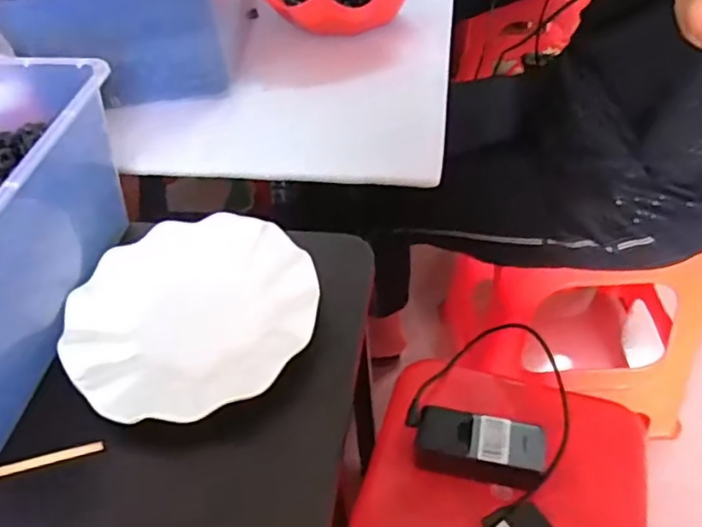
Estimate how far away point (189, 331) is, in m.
0.453
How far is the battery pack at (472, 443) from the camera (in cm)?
64.4
